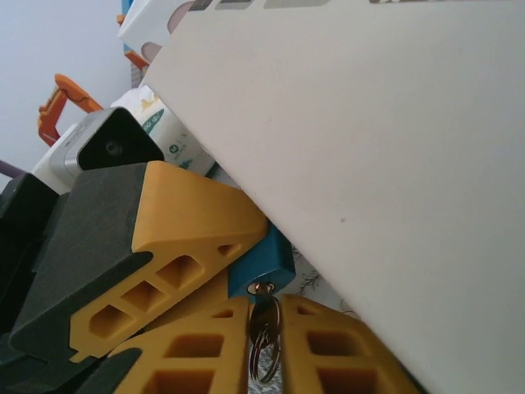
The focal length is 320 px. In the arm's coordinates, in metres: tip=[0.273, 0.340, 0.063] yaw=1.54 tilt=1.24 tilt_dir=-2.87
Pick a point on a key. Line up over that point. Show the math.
Key: pixel (264, 316)
Going straight down, the gripper lands at: (269, 315)
Offset right in the image ≈ -0.001 m
Offset up in the image ≈ 0.000 m
Image right, in the arm's axes = (cos(yaw), sin(yaw)) = (cos(1.54), sin(1.54)) = (0.031, 1.000)
Image up, in the arm's axes = (-sin(yaw), cos(yaw)) = (-1.000, 0.031)
Move = offset right · image right + offset up · image up = -0.001 · (0.031, 1.000) + 0.000 · (-1.000, 0.031) = (0.000, -0.001) m
Target = tip + move = (0.273, 0.340) + (0.000, -0.001) = (0.273, 0.339) m
Length of the move = √(0.000² + (-0.001)²) = 0.001 m
Lined up already (within 0.02 m)? 0.001 < 0.02, so yes
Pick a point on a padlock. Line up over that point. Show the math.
Padlock: pixel (263, 264)
Going straight down, the gripper lands at: (269, 315)
Offset right in the image ≈ 0.005 m
Offset up in the image ≈ 0.012 m
Image right, in the arm's axes = (cos(yaw), sin(yaw)) = (cos(1.54), sin(1.54)) = (0.031, 1.000)
Image up, in the arm's axes = (-sin(yaw), cos(yaw)) = (-1.000, 0.031)
Move = offset right · image right + offset up · image up = 0.005 · (0.031, 1.000) + 0.012 · (-1.000, 0.031) = (-0.012, 0.005) m
Target = tip + move = (0.273, 0.340) + (-0.012, 0.005) = (0.261, 0.345) m
Length of the move = √((-0.012)² + 0.005²) = 0.013 m
Lined up already (within 0.02 m)? 0.013 < 0.02, so yes
